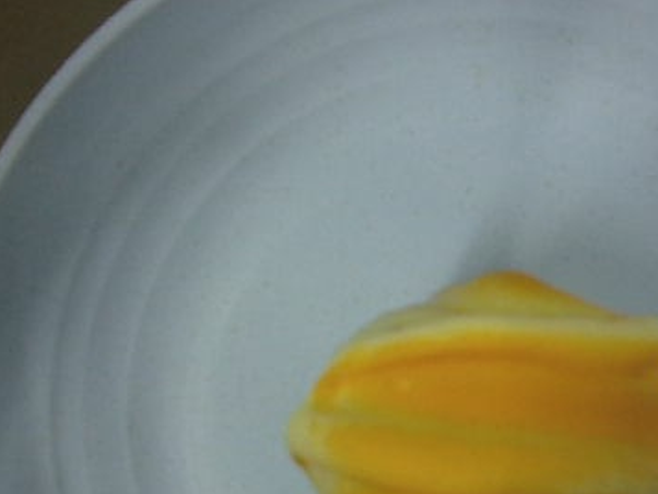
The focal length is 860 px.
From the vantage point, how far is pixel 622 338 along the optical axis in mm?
133

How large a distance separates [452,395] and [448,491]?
0.053 ft

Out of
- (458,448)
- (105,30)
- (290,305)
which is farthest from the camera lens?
(290,305)

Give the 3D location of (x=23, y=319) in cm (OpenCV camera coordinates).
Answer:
(-5.6, 1.4, 16.5)

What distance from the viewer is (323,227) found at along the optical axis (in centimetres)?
16.7

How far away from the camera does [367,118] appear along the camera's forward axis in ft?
0.534

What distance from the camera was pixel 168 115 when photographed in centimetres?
16.2

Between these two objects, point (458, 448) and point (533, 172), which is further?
point (533, 172)

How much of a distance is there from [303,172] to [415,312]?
37mm

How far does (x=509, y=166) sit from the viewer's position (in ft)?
0.529

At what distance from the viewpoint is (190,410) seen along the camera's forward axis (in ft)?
0.572

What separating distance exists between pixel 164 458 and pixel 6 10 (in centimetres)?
9.3

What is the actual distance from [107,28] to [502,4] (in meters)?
0.068

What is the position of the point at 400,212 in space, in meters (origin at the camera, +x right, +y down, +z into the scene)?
(0.014, -0.007, 0.165)

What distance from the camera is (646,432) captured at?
0.431 ft

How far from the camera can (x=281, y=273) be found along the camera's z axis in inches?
6.66

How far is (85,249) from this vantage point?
0.550 ft

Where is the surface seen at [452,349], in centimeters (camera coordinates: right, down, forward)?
(1.9, 1.6, 13.3)

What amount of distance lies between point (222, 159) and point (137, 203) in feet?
0.060

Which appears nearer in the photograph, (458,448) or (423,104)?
(458,448)

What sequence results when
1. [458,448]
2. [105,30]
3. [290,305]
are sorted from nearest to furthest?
1. [458,448]
2. [105,30]
3. [290,305]

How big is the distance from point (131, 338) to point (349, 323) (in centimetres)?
4.3

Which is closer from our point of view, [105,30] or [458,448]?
[458,448]
